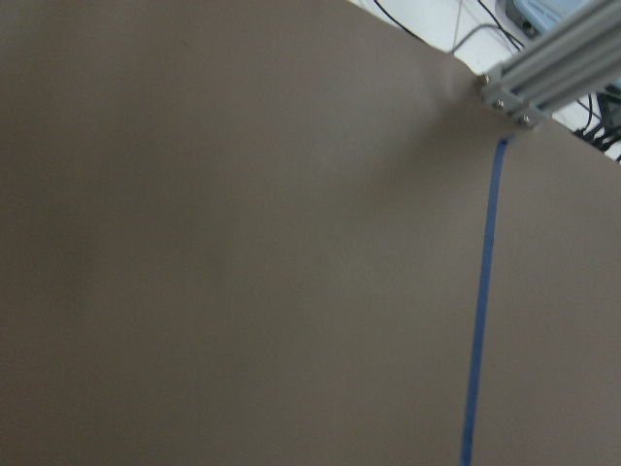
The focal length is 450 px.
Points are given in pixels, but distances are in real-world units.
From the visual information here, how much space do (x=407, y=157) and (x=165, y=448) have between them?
0.261m

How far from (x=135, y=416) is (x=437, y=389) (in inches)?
7.72

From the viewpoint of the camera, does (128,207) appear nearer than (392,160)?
Yes

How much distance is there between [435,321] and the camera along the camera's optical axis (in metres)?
0.329

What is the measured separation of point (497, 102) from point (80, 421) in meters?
0.398

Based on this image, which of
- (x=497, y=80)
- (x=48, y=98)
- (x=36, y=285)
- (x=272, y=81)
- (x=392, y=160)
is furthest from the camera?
(x=497, y=80)

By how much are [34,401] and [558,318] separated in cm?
38.4

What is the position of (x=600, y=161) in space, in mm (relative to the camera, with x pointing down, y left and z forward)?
(-78, -303, 472)

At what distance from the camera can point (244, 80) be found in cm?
31.6

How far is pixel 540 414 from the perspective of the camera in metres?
0.348

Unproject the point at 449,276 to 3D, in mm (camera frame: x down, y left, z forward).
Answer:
(31, -106, 346)

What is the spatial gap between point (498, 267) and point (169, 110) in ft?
0.914

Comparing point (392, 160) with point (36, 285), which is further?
point (392, 160)

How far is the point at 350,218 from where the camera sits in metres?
0.321

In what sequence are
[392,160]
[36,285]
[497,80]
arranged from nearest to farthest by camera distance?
[36,285]
[392,160]
[497,80]

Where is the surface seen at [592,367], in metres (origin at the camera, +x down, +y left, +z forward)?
(0.113, -0.242, 0.387)

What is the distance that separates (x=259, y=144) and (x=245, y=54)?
2.74 inches

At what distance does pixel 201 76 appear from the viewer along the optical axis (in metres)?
0.302

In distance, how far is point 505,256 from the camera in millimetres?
377

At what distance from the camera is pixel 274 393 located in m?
0.266

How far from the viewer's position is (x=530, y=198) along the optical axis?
1.340ft

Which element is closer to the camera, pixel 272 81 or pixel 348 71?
pixel 272 81

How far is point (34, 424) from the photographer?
0.216 metres
